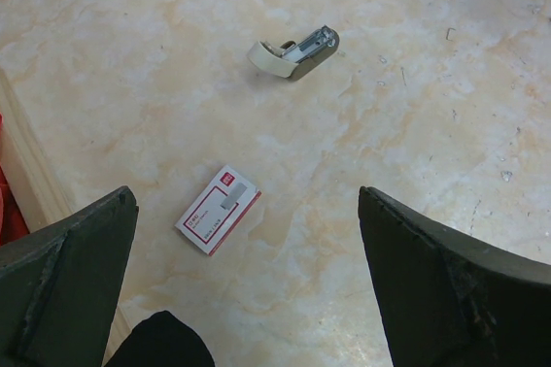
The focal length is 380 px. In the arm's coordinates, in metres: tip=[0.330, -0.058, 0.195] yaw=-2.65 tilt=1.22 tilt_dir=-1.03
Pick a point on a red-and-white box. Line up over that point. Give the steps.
Red-and-white box: pixel (227, 197)
Where the gripper would land: (278, 245)
Error right in the image: about -0.040 m
Error up in the image: about 0.038 m
Image right, in the arm's axes = (cos(yaw), sin(yaw)) = (cos(-2.65), sin(-2.65)) = (-0.882, -0.472)
Image up, in the arm's axes = (-sin(yaw), cos(yaw)) = (0.472, -0.882)
Move = error right * image right + error up * image up = -0.040 * (-0.882, -0.472) + 0.038 * (0.472, -0.882) = (0.053, -0.015) m
New position = tip + move = (0.330, -0.058) + (0.053, -0.015) = (0.383, -0.073) m
Distance to move = sqrt(0.053^2 + (-0.015)^2) = 0.055 m
Lined up to begin with (within 0.02 m)? 0.055 >= 0.02, so no
